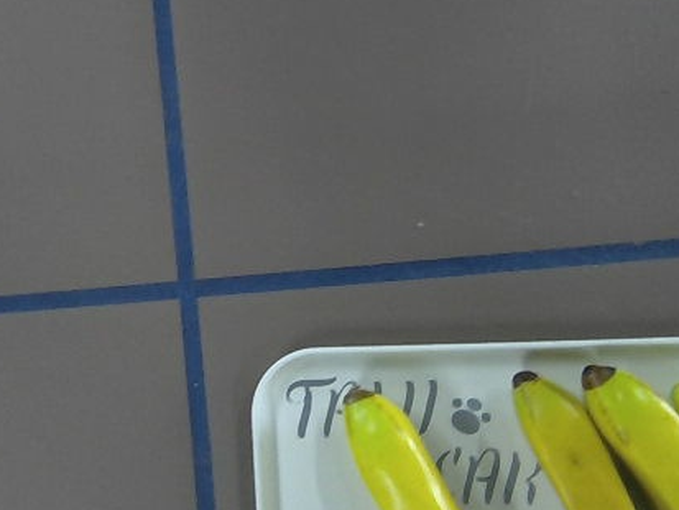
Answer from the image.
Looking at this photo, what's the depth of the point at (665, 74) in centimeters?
41.0
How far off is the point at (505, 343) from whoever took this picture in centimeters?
39.8
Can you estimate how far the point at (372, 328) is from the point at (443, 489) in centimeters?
8.7
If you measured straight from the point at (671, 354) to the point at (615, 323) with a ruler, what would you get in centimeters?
3.0
